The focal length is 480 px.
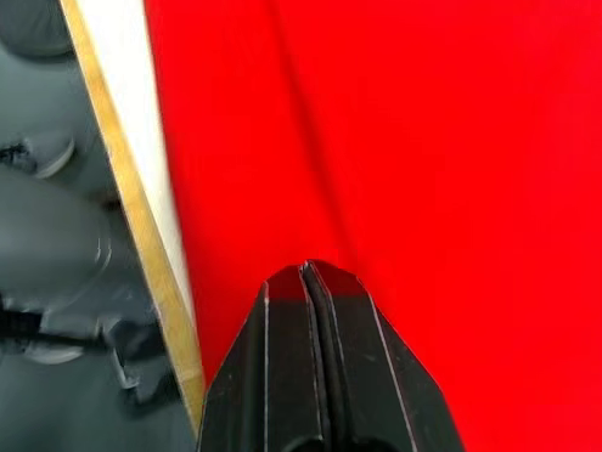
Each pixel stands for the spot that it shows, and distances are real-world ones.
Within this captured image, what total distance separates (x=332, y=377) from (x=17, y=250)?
30.4 centimetres

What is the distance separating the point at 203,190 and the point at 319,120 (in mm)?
39

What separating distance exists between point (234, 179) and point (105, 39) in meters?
0.071

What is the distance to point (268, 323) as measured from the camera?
0.070 meters

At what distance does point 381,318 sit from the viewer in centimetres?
7.3

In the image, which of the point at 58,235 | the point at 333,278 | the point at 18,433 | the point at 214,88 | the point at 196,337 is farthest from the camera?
the point at 18,433

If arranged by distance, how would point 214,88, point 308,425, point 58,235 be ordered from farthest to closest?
point 58,235 → point 214,88 → point 308,425

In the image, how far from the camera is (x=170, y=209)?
131 millimetres

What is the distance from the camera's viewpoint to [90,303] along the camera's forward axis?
393mm

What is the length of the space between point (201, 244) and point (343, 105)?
58 mm

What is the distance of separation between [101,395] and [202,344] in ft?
2.721

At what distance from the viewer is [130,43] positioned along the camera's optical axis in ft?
0.527

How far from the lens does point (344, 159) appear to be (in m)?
0.131

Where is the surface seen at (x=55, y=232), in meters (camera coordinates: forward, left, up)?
(0.326, 0.173, -0.005)

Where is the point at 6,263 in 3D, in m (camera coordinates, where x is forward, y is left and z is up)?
(0.298, 0.191, -0.024)

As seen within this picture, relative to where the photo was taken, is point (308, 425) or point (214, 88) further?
point (214, 88)

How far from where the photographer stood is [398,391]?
62 millimetres

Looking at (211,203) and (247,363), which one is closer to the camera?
(247,363)

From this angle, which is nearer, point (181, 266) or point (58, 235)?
point (181, 266)

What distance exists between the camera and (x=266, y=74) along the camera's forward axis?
0.499 ft

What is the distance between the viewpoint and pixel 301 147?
0.448 feet

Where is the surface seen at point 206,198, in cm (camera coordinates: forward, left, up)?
(13.3, 2.7, 0.8)
